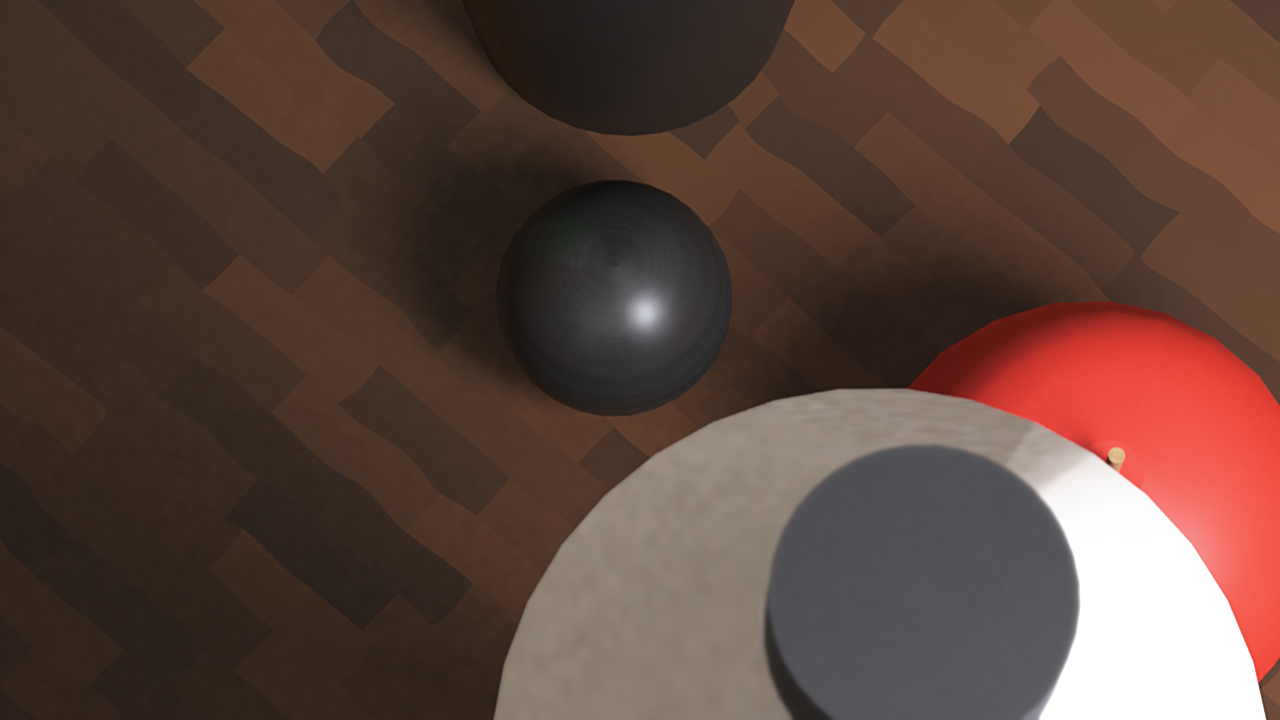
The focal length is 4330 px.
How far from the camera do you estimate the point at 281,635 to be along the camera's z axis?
731 millimetres

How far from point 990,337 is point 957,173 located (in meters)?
0.070

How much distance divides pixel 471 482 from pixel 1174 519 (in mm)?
132

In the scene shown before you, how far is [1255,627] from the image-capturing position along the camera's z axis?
67.8 cm

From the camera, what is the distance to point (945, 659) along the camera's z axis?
0.412 m

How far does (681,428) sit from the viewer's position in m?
0.742

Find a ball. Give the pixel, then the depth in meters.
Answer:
[614, 298], 0.708 meters

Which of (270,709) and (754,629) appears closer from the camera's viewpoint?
(754,629)

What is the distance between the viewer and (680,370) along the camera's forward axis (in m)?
0.716

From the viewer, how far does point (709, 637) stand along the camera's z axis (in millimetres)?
447

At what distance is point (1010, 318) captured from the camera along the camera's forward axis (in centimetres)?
69.6

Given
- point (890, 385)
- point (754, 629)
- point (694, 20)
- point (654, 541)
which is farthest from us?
point (890, 385)

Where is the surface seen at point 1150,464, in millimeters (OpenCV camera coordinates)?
(79, 16, 670)

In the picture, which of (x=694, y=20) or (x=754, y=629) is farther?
(x=694, y=20)

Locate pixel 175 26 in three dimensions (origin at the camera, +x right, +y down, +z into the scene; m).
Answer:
(-0.082, -0.059, 0.763)

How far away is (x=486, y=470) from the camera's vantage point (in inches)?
29.11

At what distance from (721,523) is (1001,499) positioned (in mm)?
54

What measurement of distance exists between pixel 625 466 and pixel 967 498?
0.325 metres
